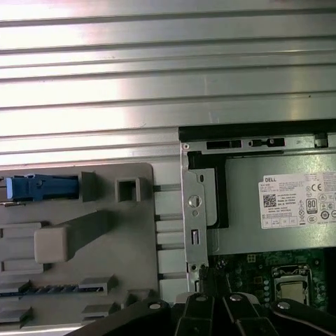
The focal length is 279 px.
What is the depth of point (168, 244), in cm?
37.5
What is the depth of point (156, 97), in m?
0.380
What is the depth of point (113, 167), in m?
0.373
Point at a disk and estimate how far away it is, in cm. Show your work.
Position in the image: (39, 187)
Endpoints: (41, 174), (42, 200)
Apparent size = √((42 - 41)² + (200 - 174)²) = 26 px
Actual size ≈ 2.4 cm
Distance from the camera = focal length × actual size / apparent size = 279 × 2.4 / 26 = 25.8 cm
